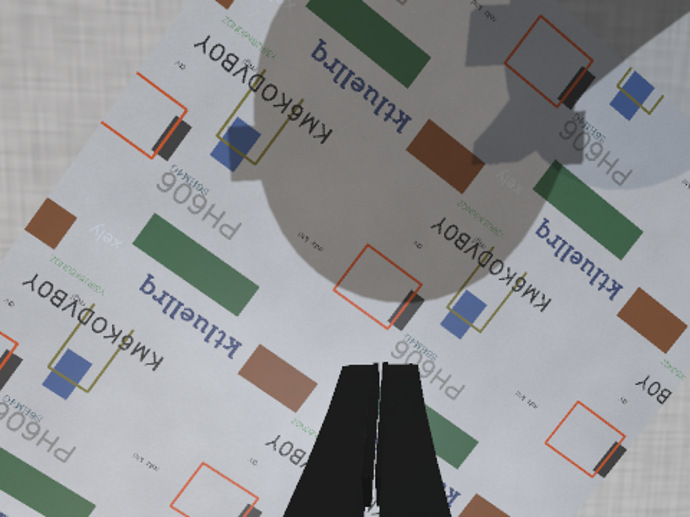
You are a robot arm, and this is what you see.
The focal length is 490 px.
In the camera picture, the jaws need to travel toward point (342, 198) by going up.
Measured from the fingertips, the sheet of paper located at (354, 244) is 3.0 inches away.
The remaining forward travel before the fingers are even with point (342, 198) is 3.1 inches.
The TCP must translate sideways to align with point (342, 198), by 0.6 inches left.
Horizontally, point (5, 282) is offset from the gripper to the left.
